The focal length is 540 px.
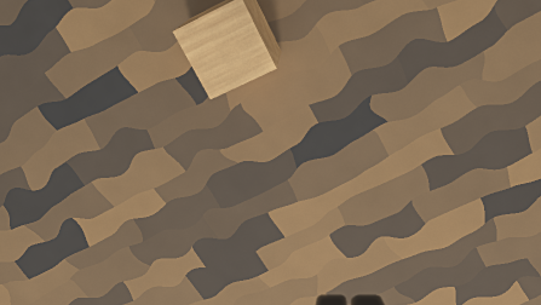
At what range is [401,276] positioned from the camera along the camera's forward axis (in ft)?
1.197

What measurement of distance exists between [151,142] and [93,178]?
0.048 meters

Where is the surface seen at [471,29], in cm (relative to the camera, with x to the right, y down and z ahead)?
(11.1, -6.8, 29.9)

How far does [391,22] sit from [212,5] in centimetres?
10.0

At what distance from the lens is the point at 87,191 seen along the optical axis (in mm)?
359

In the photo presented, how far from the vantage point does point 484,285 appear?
0.362m

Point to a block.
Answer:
(229, 44)

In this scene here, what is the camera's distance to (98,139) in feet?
1.128

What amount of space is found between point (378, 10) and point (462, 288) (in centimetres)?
19.7

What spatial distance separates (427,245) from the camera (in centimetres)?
35.4

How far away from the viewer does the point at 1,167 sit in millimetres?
357

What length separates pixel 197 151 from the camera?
0.341 meters

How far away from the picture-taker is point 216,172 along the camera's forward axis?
34.6 centimetres

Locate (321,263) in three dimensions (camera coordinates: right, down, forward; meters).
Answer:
(0.035, 0.075, 0.366)

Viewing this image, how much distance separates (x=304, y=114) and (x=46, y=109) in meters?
0.157
